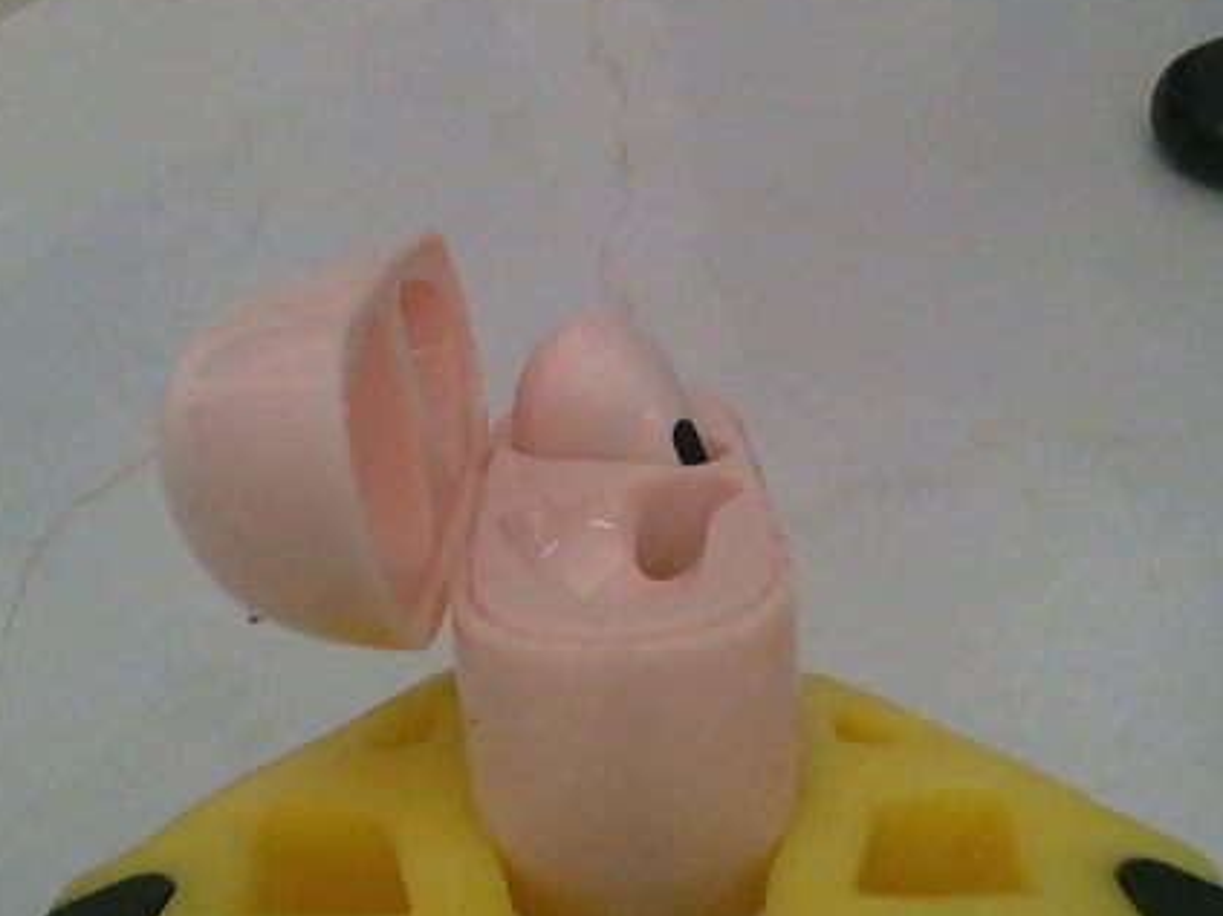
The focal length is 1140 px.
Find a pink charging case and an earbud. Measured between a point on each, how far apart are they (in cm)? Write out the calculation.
Pink charging case: pixel (611, 579), depth ≈ 7.0 cm
Earbud: pixel (599, 391), depth ≈ 8.5 cm
Difference across the image ≈ 1.1 cm
Depth difference = 8.5 − 7.0 = 1.5 cm
Total distance = √(difference across the image² + depth difference²) = √(1.1² + 1.5²) = 1.9 cm
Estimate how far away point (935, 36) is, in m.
0.35
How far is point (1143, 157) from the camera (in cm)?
29.6
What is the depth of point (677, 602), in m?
0.07
